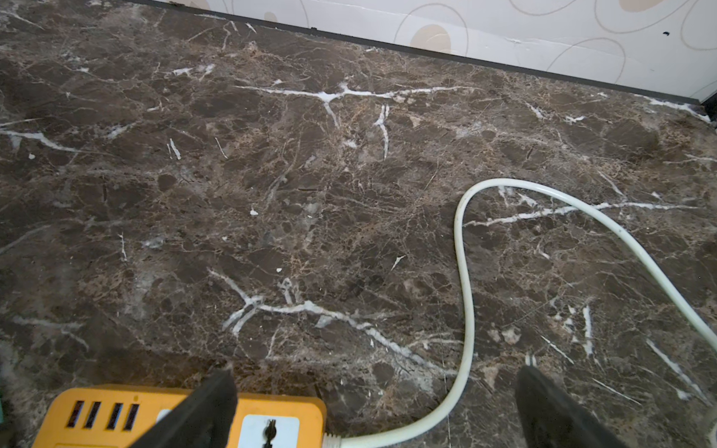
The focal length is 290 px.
pixel x=61, y=143 camera range	284 mm
farther of pixel x=67, y=4 and pixel x=107, y=226	Pixel x=67, y=4
more distant of pixel x=359, y=114 / pixel x=44, y=400	Pixel x=359, y=114
pixel x=502, y=442 range from camera	203 mm
